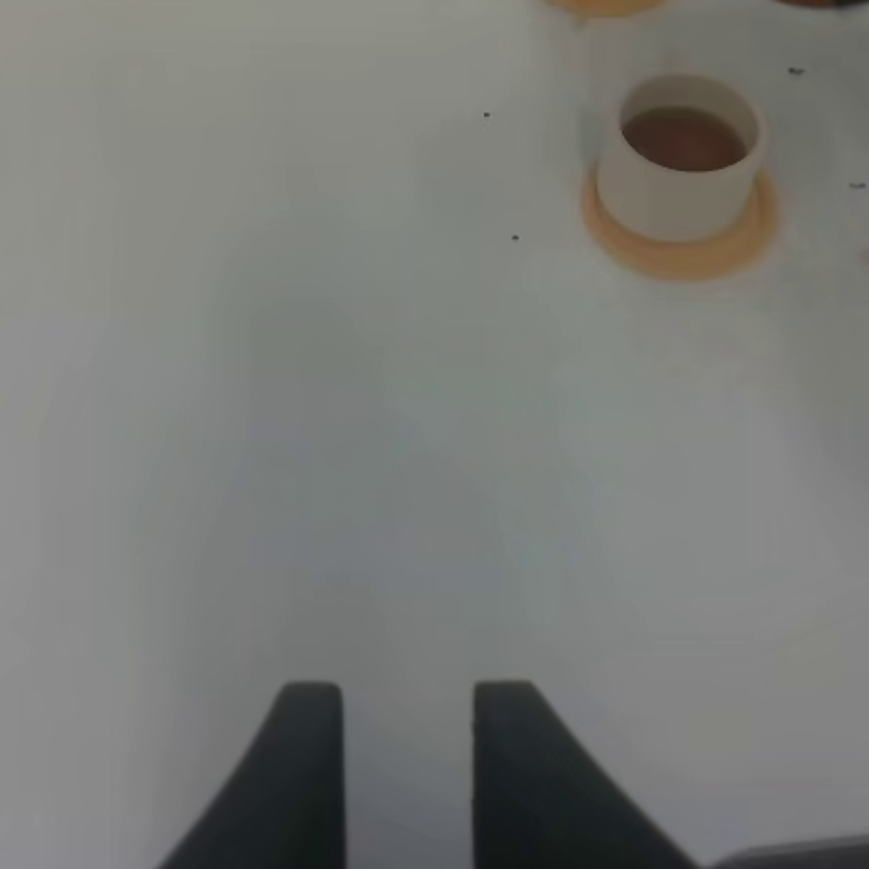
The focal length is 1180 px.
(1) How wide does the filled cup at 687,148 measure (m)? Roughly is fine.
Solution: ~0.06 meters
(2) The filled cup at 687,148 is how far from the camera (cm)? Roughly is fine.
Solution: ~45 centimeters
